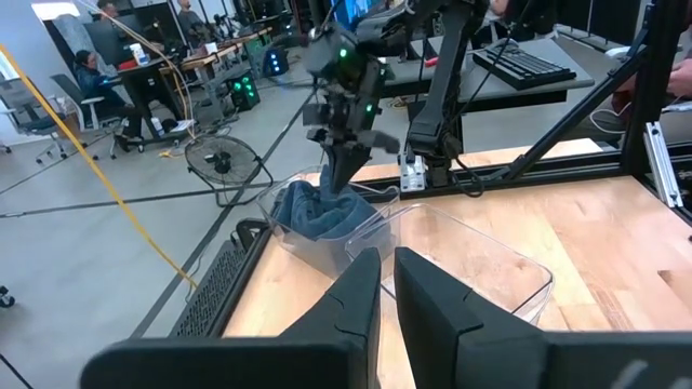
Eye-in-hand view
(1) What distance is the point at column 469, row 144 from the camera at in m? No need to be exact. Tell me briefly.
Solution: Maybe 2.7 m.
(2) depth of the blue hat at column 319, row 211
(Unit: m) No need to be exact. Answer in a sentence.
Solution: Its depth is about 0.6 m.
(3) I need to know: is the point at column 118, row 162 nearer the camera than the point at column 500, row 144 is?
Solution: No.
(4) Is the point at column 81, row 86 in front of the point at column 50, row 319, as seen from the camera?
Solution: No.
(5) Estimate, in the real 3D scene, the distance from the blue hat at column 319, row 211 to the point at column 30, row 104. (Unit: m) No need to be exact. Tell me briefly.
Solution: roughly 6.7 m
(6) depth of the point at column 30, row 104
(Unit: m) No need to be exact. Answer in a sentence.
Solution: Its depth is about 5.2 m.
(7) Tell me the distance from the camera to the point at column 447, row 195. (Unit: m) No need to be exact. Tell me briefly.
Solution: Roughly 0.7 m.
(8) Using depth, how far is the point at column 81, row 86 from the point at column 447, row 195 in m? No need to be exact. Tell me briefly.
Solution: Roughly 5.2 m.
